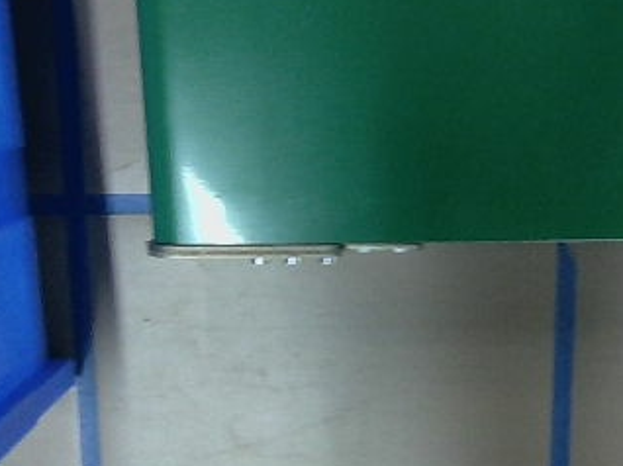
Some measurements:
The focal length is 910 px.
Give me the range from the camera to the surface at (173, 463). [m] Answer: 0.468 m
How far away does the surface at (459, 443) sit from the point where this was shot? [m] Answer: 0.458 m
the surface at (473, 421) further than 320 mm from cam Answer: yes
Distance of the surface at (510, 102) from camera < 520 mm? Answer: yes
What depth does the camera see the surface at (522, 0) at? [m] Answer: 0.358 m
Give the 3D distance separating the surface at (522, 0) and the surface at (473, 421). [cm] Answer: 21.2 cm
